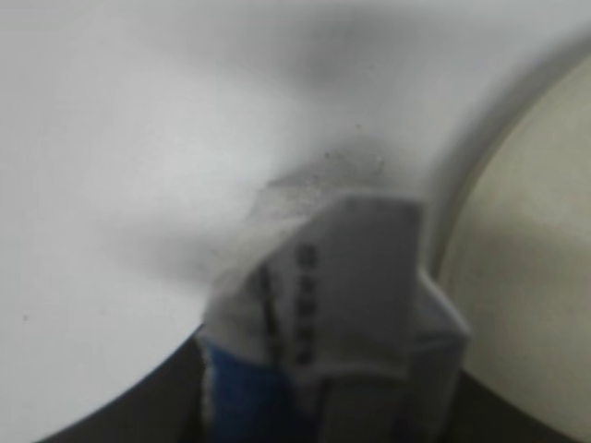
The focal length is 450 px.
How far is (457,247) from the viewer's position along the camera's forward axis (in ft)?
0.555

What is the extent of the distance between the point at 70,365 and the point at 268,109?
121 mm

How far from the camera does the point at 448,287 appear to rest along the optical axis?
0.559ft

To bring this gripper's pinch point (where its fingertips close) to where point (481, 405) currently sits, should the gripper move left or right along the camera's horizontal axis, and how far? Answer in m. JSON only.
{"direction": "right", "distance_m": 0.026}

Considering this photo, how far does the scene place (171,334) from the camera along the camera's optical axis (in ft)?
0.558

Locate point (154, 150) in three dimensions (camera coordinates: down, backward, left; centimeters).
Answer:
(-2.1, -16.7, 5.3)

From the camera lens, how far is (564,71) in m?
0.162

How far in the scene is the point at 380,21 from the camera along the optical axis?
16.2cm

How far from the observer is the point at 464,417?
0.067 m

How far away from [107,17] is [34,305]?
108 mm

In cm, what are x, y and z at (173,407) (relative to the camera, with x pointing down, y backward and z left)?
(3.0, -7.0, 1.9)

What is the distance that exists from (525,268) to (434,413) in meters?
0.120

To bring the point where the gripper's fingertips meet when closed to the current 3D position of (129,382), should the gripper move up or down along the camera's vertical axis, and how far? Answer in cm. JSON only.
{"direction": "down", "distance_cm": 3.3}

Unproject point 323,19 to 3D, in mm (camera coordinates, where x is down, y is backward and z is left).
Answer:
(-67, -162, -9)

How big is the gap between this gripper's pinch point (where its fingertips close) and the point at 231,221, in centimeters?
6.2

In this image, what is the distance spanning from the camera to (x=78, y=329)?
170mm

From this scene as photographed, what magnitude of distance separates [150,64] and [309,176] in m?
0.070

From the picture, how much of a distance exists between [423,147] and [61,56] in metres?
0.135

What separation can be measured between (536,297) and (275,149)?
0.112 metres

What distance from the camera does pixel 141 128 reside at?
0.166 m

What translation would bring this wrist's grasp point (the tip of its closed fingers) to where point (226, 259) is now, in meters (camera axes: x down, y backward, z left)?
(-0.013, -0.049, 0.029)

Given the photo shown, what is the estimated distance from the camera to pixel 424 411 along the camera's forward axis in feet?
0.229
